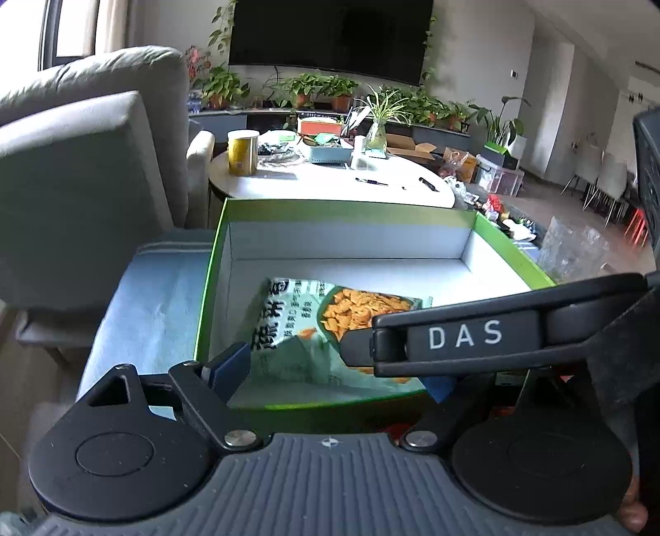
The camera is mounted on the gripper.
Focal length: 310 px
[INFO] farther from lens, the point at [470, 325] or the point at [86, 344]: The point at [86, 344]
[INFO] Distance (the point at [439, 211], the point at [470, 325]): 0.268 m
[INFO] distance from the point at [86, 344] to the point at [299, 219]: 0.645 m
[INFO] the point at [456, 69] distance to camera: 2.215 m
